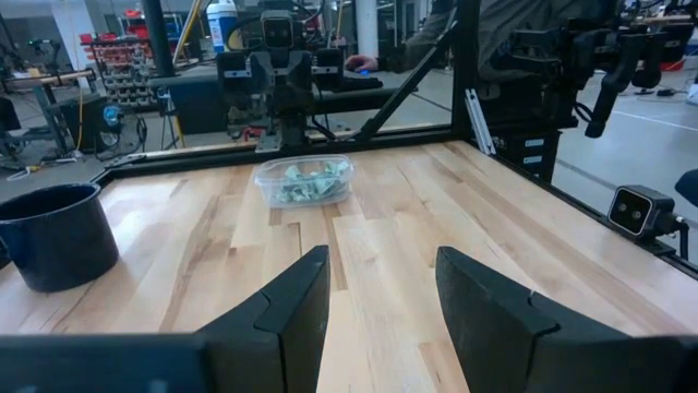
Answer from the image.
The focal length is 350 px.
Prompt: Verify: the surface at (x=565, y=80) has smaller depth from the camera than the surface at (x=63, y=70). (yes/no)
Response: yes

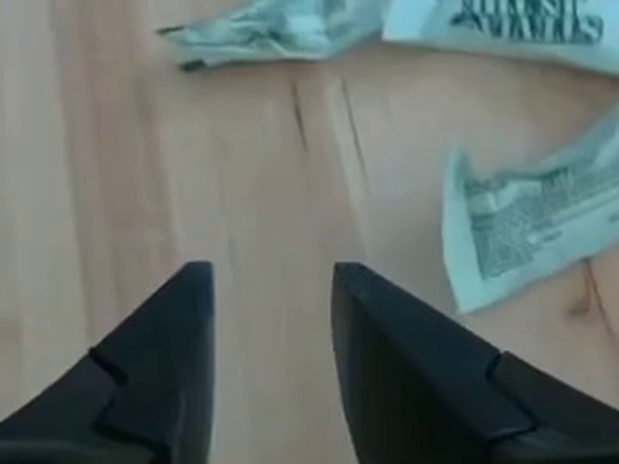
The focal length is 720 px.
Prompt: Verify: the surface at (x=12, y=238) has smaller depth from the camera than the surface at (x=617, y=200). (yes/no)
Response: no

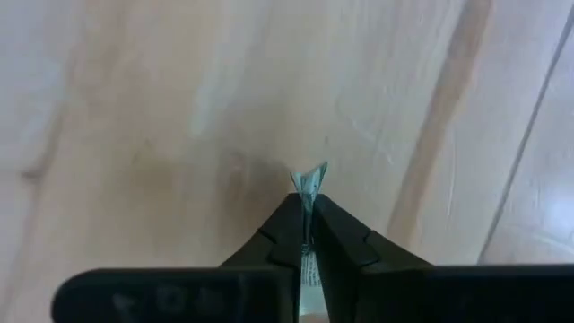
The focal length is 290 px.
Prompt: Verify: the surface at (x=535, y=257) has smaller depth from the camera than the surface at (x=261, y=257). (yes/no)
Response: no

